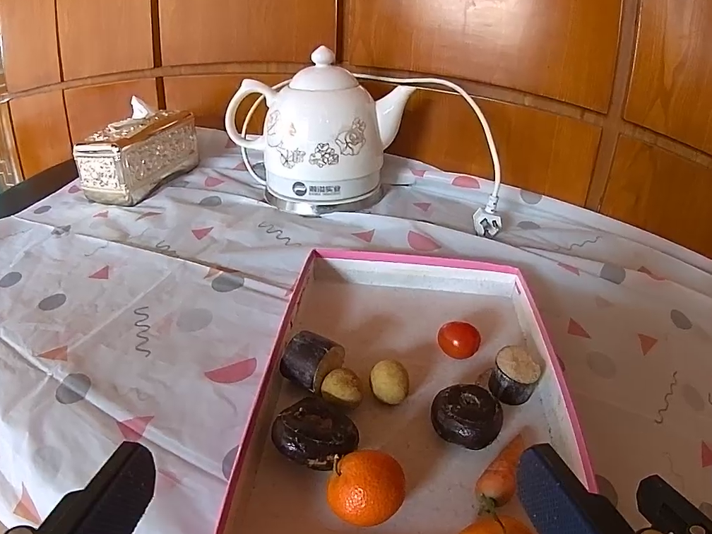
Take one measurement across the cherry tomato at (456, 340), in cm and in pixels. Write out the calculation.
Actual span ≈ 3.3 cm
Edge pixels: (436, 340), (481, 340)
Span in the image = 481 - 436 = 45 px
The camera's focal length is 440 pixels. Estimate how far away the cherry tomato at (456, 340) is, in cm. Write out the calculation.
Distance = focal length * actual span / span in the image = 440 * 3.3 / 45 = 32.3 cm
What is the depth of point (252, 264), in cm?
41.7
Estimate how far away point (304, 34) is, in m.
0.550
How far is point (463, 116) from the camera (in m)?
0.523
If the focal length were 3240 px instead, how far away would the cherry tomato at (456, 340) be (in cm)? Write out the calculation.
Distance = focal length * actual span / span in the image = 3240 * 3.3 / 45 = 237.6 cm
